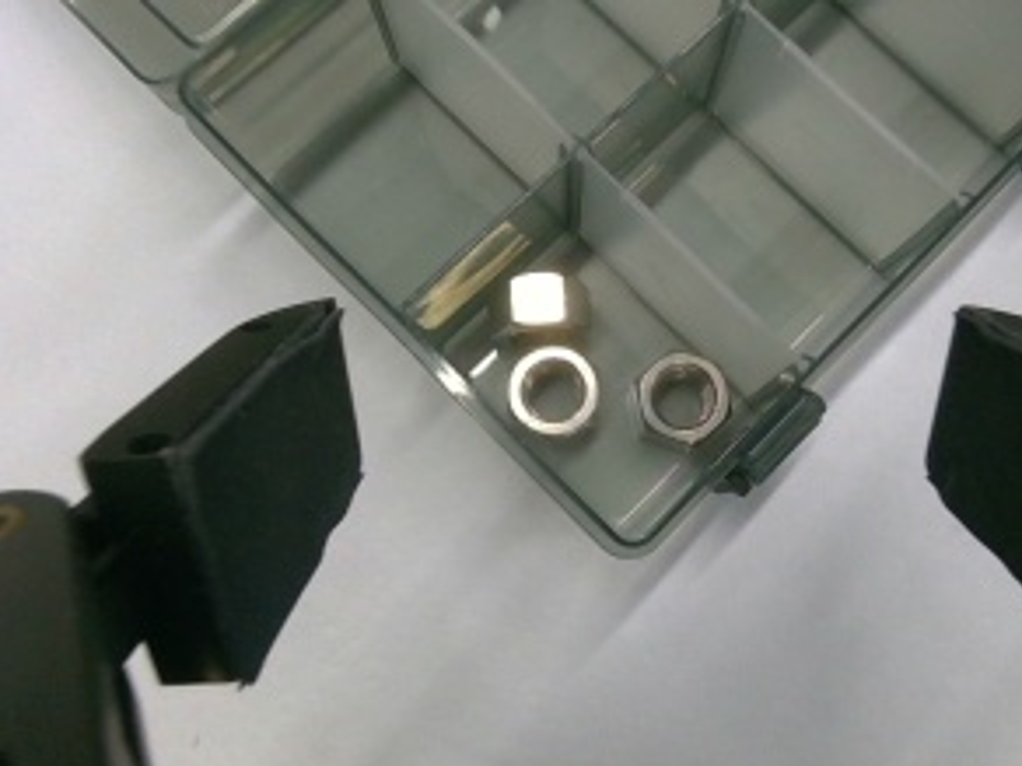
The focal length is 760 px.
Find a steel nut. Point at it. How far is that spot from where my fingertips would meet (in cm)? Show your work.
Where the fingertips would meet: at (635, 387), depth ≈ 10.8 cm
Steel nut: at (544, 306), depth ≈ 17.4 cm
Forward = object depth - fingertip depth = 17.4 - 10.8 = 6.6 cm
Right of the fingertips ≈ -1.8 cm
Down from the fingertips ≈ -2.1 cm
Straight-line distance = √(forward² + right² + down²) = √(6.6² + (-1.8)² + (-2.1)²) = 7.2 cm
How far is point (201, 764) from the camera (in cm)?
16.8
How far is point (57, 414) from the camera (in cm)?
17.8
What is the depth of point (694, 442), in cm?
17.2
